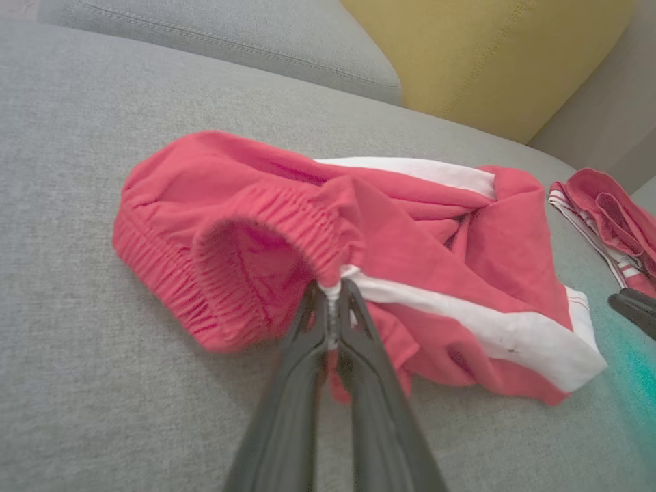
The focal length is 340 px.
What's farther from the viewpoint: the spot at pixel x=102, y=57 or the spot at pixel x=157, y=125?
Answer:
The spot at pixel x=102, y=57
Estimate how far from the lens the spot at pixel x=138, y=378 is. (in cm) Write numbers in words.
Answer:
Twelve centimetres
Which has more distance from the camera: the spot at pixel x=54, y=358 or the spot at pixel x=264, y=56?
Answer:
The spot at pixel x=264, y=56
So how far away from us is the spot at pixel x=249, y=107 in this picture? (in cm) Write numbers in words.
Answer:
Twenty-six centimetres
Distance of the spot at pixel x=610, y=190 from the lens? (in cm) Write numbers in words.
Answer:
Thirty-four centimetres
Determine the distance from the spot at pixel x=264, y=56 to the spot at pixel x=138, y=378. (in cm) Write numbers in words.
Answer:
Forty-eight centimetres
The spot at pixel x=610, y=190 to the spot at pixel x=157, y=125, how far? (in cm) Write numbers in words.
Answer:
Forty-two centimetres
